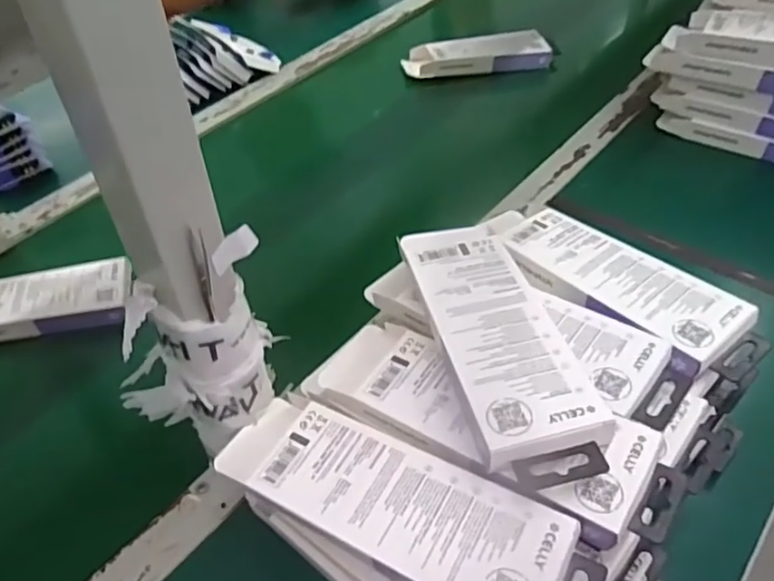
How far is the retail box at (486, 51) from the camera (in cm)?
88.8
